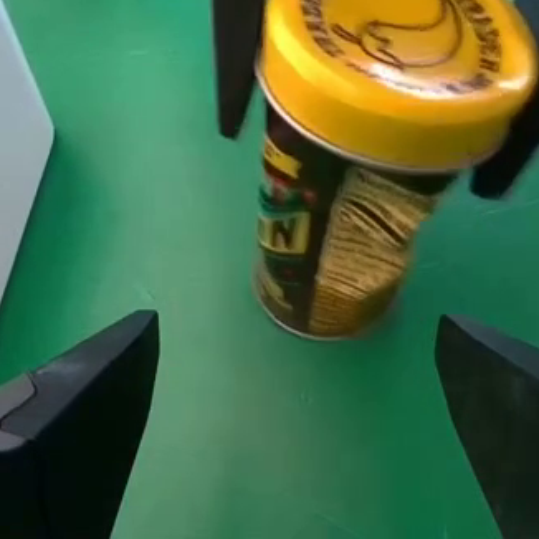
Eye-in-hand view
What planar nudge makes the fingers point straight at the yellow-lidded spice jar near column 397, row 68, in cm? Tell me briefly. About 1.5 cm right and 5.3 cm up.
